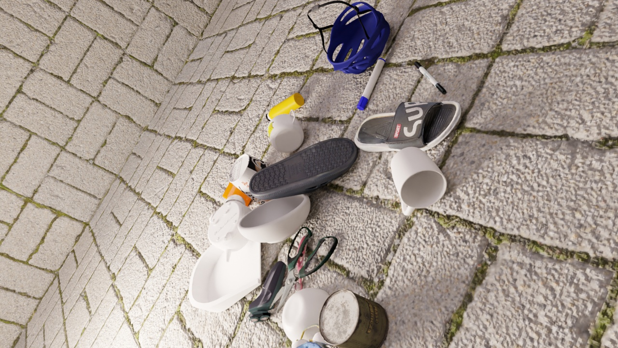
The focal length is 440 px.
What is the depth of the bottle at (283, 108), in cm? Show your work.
Edge pixels: (267, 118), (302, 97)
True size ≈ 12.8 cm
Size in the image = √((302 - 267)² + (118 - 97)²) = 41 px
Distance from the camera = focal length · true size / size in the image = 440 · 12.8 / 41 = 137.4 cm
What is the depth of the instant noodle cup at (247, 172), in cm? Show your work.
Edge pixels: (254, 157), (237, 188)
True size ≈ 9.5 cm
Size in the image = √((254 - 237)² + (188 - 157)²) = 35 px
Distance from the camera = focal length · true size / size in the image = 440 · 9.5 / 35 = 119.4 cm
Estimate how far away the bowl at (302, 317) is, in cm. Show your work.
Edge pixels: (309, 287), (293, 347)
True size ≈ 11.9 cm
Size in the image = √((309 - 293)² + (347 - 287)²) = 62 px
Distance from the camera = focal length · true size / size in the image = 440 · 11.9 / 62 = 84.5 cm
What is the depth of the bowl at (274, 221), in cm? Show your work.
Edge pixels: (241, 234), (310, 200)
True size ≈ 17.8 cm
Size in the image = √((310 - 241)² + (234 - 200)²) = 77 px
Distance from the camera = focal length · true size / size in the image = 440 · 17.8 / 77 = 101.7 cm
